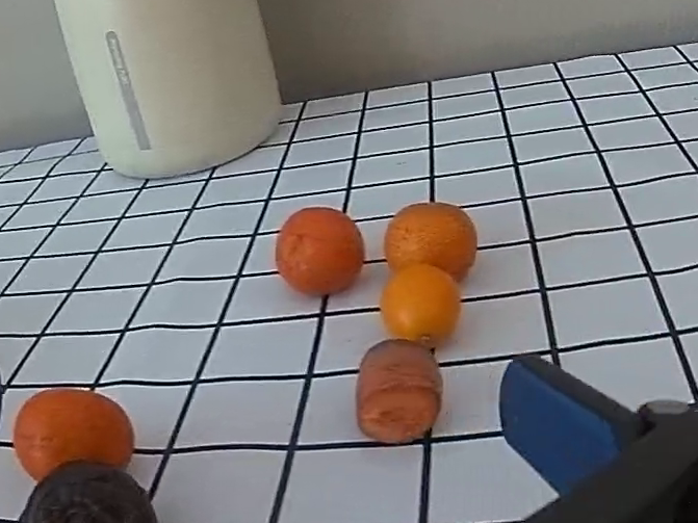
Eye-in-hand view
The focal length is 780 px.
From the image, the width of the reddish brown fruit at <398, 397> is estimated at 1.1 inches.
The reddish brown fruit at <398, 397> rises 1.1 inches from the work surface.
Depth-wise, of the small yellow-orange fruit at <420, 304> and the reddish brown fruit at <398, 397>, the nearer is the reddish brown fruit.
